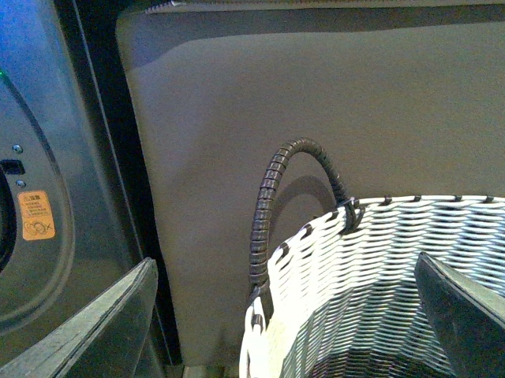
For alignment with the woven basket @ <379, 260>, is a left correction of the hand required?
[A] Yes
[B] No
[B] No
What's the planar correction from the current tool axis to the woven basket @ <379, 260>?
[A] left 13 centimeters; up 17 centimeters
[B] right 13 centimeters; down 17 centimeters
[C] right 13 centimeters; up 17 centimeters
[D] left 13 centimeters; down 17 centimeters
[B] right 13 centimeters; down 17 centimeters
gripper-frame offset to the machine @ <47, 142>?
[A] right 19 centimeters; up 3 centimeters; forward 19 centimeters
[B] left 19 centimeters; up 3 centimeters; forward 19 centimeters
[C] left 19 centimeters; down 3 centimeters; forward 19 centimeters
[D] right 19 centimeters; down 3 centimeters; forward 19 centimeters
[C] left 19 centimeters; down 3 centimeters; forward 19 centimeters
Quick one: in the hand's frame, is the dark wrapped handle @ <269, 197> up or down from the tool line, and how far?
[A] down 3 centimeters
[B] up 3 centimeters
[A] down 3 centimeters
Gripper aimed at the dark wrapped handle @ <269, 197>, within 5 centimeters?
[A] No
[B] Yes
[B] Yes
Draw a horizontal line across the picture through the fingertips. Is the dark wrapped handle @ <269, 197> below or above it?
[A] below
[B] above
[B] above
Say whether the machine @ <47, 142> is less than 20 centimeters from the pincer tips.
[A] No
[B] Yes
[A] No
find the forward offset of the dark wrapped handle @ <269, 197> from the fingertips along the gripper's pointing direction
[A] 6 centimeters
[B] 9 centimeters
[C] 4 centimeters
[B] 9 centimeters
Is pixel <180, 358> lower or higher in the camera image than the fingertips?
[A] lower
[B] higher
[A] lower
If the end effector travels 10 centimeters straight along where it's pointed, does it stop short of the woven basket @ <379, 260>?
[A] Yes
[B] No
[A] Yes
